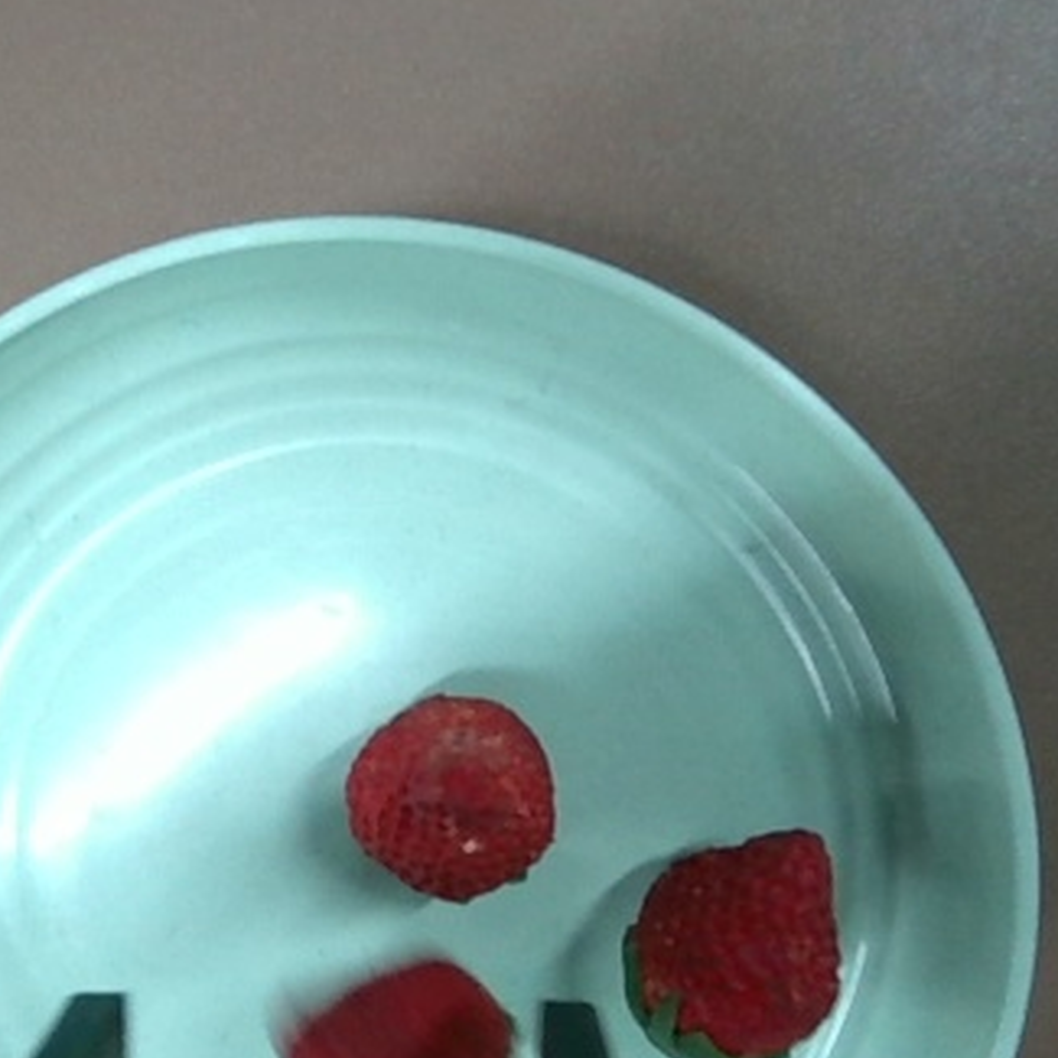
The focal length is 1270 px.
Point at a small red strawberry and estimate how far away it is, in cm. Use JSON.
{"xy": [447, 789], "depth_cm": 18.0}
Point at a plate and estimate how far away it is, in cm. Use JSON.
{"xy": [275, 480], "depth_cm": 19.9}
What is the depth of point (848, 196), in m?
0.195
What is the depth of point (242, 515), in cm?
20.0
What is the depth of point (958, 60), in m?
0.192
